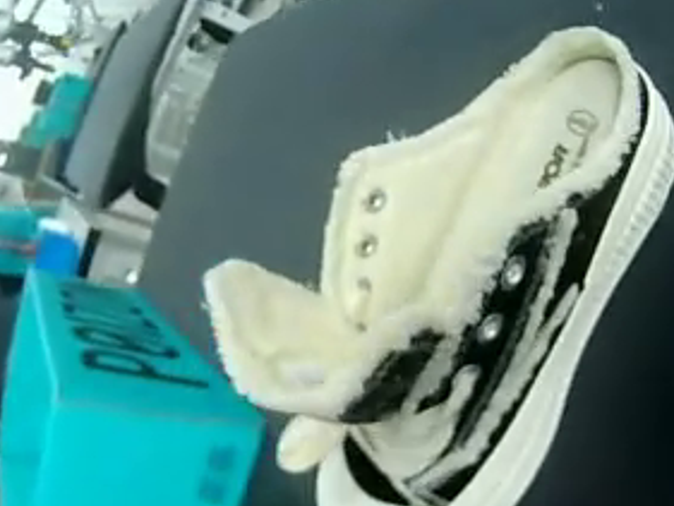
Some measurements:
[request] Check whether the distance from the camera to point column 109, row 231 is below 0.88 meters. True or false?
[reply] false
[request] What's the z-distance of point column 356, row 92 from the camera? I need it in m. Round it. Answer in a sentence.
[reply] That's 0.39 meters.
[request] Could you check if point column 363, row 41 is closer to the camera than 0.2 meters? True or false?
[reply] false
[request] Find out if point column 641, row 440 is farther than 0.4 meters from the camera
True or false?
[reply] false
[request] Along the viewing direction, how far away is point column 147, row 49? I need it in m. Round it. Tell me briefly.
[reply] Approximately 1.28 meters.
